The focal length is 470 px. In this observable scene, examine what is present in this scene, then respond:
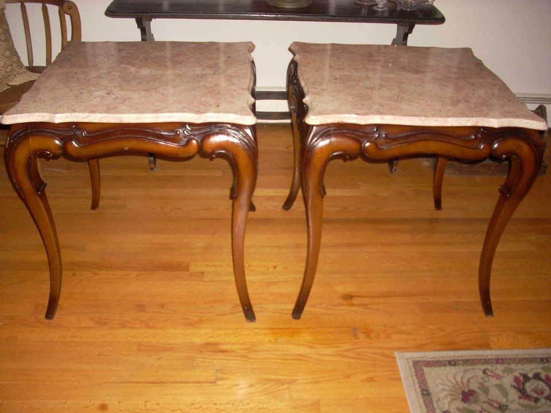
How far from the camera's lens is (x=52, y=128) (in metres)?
1.16

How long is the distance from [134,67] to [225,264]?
75 centimetres

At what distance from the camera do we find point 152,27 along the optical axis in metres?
2.33

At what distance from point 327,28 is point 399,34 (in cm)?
44

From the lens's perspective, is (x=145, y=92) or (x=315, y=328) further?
(x=315, y=328)

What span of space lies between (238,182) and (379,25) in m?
1.58

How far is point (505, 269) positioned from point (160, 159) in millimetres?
1626

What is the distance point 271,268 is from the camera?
68.5 inches

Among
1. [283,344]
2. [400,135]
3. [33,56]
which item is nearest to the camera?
[400,135]

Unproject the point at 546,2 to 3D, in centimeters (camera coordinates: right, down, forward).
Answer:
(136, -103, 237)

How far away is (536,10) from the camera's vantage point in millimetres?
2393

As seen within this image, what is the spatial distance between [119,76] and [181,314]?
0.76 m

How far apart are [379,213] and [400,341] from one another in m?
0.68

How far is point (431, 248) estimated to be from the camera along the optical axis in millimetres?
1859

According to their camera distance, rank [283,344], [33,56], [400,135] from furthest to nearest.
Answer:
[33,56]
[283,344]
[400,135]

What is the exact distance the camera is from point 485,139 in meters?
1.22

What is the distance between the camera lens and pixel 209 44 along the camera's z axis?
5.18ft

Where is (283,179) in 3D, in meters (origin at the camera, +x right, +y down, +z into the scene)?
(0.04, -0.13, 2.23)

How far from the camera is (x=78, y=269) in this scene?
170cm

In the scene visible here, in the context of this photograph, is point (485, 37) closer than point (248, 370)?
No

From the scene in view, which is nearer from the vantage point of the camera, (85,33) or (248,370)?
(248,370)

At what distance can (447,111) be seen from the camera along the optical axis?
1.21 metres

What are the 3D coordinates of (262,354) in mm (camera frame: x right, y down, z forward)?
(-39, 450, 1431)
